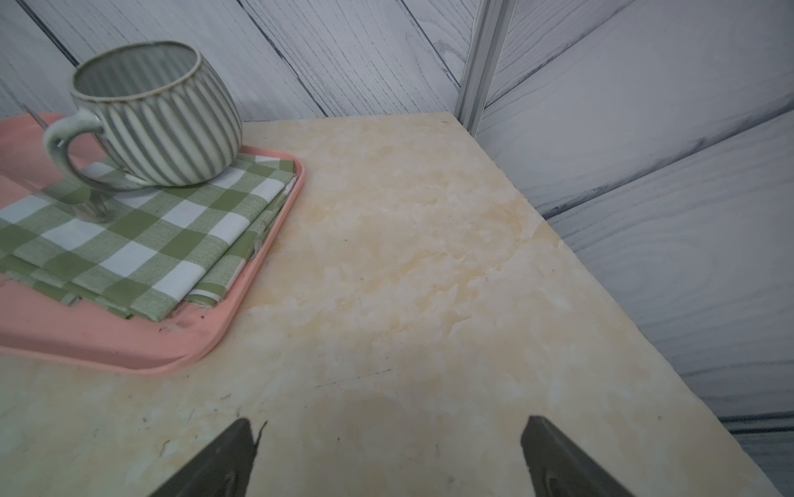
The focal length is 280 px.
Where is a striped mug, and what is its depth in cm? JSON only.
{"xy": [158, 112], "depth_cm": 20.8}
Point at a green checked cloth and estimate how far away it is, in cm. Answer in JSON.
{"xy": [142, 240], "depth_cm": 20.1}
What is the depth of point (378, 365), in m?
0.172
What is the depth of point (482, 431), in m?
0.155
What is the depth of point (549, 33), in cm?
32.2
